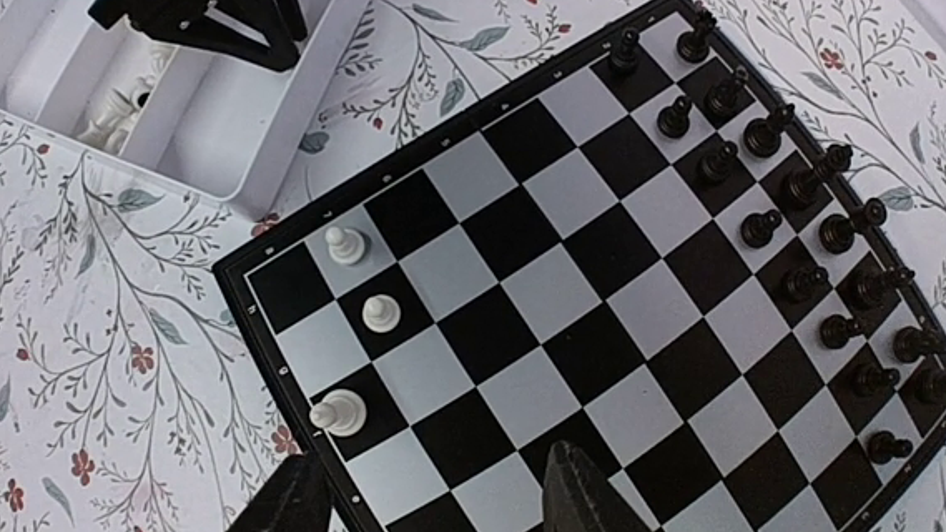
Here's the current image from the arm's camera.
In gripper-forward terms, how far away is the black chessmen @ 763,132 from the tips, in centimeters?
Estimated 15.7 cm.
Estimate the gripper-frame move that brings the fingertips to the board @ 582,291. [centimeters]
The fingertips will meet the board @ 582,291 after a gripper-frame move of 6.5 cm right, 4.9 cm down and 12.6 cm forward.
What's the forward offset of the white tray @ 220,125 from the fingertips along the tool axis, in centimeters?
22.1 cm from the fingertips.
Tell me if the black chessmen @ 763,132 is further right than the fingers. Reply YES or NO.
YES
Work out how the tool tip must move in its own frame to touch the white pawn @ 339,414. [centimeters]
Move the gripper 3.5 cm left, 8.6 cm down and 9.2 cm forward.
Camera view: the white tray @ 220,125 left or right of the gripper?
Going by the photo, left.
